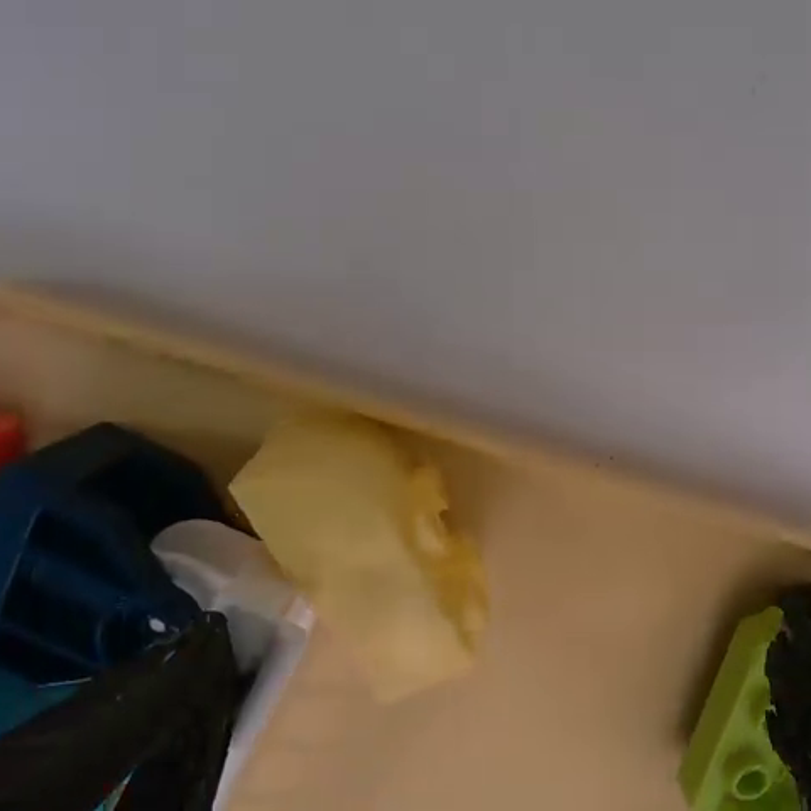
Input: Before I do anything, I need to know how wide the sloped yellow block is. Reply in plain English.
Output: Close to 3.1 cm.
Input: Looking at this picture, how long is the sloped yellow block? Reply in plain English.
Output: Best guess, 5.8 cm.
